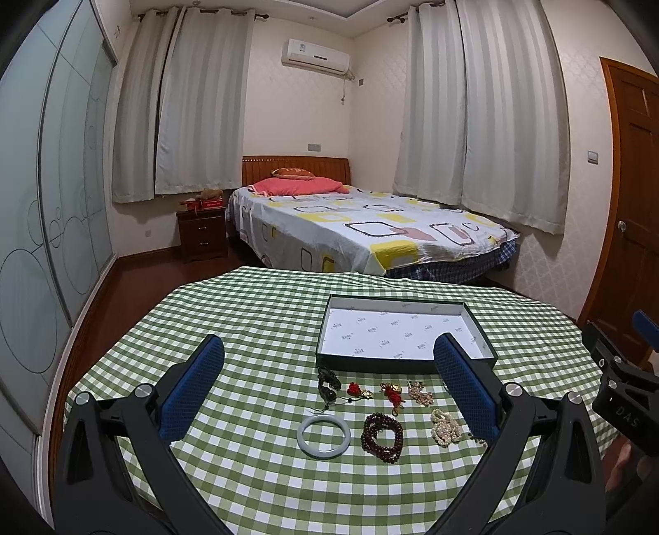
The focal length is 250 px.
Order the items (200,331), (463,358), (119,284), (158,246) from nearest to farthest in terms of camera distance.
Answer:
(463,358)
(200,331)
(119,284)
(158,246)

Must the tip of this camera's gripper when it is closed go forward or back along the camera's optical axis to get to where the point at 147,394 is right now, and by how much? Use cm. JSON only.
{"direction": "back", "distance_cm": 7.1}

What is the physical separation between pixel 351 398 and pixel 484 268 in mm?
1345

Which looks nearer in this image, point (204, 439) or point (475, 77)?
point (204, 439)

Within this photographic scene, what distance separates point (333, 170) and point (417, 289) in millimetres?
2582

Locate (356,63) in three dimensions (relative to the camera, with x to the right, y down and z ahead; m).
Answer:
(0.351, -2.633, 2.520)

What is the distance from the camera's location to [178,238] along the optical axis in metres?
2.272

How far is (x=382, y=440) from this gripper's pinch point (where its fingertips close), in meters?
0.249

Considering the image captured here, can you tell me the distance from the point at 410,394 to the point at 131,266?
2602 mm

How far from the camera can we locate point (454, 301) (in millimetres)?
614

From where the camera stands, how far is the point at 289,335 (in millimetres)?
486

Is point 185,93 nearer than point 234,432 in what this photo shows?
No

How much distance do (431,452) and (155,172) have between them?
8.503ft

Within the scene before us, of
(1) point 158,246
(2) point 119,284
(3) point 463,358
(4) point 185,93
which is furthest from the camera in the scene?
(1) point 158,246

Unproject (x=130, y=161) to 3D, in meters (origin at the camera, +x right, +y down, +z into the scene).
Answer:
(-1.868, -0.971, 1.680)

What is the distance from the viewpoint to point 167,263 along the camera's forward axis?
205.3 centimetres

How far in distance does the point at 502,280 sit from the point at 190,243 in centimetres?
268.0

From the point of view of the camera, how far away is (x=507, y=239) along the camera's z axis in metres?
1.411

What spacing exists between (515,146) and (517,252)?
31.22 inches

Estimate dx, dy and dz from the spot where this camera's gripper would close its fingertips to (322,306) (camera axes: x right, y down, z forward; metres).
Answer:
(-0.018, 0.063, 0.463)

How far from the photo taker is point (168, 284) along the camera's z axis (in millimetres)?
1672

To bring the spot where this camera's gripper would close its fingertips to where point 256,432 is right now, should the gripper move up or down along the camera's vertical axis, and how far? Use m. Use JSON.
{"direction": "down", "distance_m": 0.187}

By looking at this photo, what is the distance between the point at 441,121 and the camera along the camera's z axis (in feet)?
5.802

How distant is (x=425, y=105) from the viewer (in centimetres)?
181.3

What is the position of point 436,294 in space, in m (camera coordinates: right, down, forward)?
(0.290, 0.078, 0.646)

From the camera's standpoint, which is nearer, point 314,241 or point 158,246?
point 314,241

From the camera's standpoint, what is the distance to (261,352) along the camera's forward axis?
430mm
